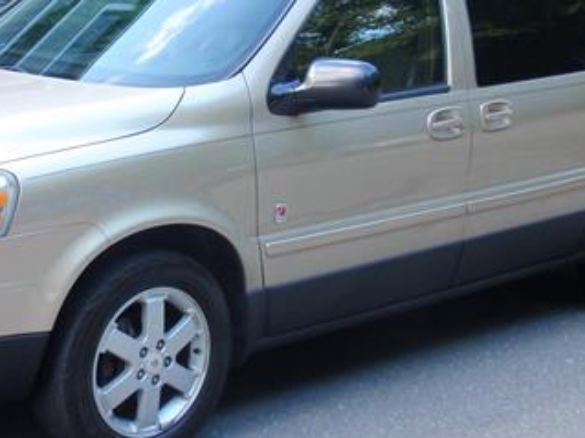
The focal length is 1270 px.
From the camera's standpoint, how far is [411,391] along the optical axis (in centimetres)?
530

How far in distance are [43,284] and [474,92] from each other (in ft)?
7.27

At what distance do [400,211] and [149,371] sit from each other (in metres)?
1.31

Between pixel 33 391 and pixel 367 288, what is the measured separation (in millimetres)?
1474

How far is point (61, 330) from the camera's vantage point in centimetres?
409

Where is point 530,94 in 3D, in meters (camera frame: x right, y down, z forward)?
(1.04, -0.55, 5.64)

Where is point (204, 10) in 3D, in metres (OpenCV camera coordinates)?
(-0.34, -0.80, 4.86)

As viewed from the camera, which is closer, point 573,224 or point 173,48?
point 173,48

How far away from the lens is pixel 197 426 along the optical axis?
4.51 meters

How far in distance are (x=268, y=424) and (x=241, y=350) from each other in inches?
13.2

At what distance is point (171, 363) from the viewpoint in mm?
4391

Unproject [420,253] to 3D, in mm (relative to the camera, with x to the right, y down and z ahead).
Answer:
(517, 140, 5224)

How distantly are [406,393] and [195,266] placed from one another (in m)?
1.29

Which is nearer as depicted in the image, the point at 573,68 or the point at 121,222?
the point at 121,222

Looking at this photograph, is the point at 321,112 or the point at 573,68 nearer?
the point at 321,112

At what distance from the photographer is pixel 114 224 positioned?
13.4 feet

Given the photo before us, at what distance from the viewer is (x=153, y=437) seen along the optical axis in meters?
4.37

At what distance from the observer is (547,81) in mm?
5754

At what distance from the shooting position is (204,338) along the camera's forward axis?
4.48 metres

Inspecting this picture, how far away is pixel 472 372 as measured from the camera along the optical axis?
557cm

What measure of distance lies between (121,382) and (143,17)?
57.9 inches
